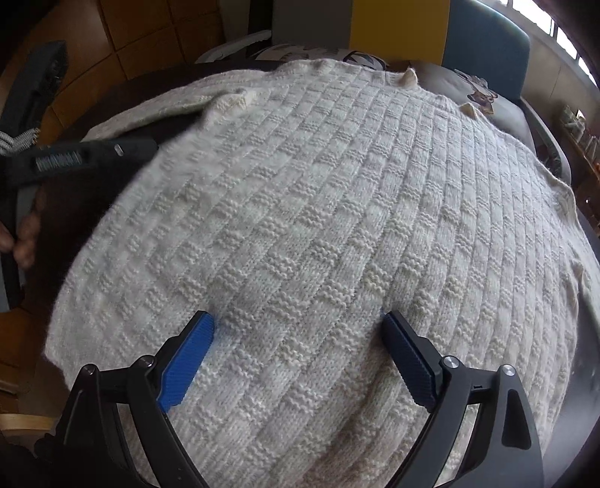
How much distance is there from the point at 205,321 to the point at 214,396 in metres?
0.039

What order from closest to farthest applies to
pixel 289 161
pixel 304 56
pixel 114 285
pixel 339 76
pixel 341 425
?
pixel 341 425 → pixel 114 285 → pixel 289 161 → pixel 339 76 → pixel 304 56

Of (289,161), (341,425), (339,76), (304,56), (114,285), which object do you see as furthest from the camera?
(304,56)

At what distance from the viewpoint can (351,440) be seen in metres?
0.080

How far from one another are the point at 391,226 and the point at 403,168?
6.3 centimetres

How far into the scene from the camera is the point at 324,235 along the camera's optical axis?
13.4 cm

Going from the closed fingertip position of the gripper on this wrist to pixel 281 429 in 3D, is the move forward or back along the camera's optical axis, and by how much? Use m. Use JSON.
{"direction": "back", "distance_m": 0.044}

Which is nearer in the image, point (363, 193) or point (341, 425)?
point (341, 425)

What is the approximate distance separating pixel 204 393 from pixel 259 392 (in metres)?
0.028

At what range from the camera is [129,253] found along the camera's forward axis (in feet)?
0.429

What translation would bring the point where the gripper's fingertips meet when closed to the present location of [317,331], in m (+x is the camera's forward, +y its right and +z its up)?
(-0.020, 0.010, -0.003)

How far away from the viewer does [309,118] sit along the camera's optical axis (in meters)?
0.194

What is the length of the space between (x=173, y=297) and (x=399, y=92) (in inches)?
13.03

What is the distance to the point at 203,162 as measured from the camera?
16.8 cm

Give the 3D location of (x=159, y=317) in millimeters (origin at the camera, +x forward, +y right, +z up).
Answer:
(111, -77, -37)

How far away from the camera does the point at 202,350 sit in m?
0.095

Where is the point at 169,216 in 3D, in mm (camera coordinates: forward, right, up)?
(143, -87, 24)

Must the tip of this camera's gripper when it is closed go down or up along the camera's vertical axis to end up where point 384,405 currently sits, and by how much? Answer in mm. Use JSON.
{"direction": "down", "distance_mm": 38}

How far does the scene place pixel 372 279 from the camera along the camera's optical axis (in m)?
0.121

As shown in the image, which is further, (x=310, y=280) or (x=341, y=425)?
(x=310, y=280)

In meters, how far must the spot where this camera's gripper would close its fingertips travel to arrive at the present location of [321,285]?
0.025

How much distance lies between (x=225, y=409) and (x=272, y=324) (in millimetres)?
51

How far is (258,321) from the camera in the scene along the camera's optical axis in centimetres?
11.1

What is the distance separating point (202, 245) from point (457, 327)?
159mm

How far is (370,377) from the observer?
0.096m

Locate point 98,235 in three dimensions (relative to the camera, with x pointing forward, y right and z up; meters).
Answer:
(0.139, -0.162, 0.013)
